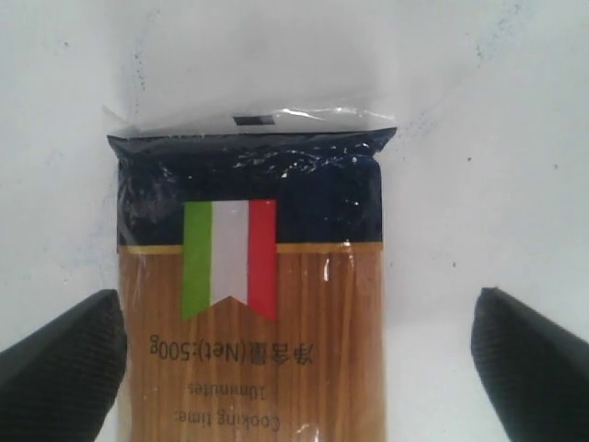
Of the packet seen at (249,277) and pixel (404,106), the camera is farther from pixel (404,106).
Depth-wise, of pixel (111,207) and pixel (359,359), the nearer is pixel (359,359).
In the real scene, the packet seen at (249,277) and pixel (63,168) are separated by 101 mm, point to point.
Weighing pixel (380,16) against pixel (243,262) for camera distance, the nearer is pixel (243,262).
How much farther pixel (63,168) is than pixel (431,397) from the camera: 35 mm.
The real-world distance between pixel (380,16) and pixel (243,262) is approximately 100 mm.
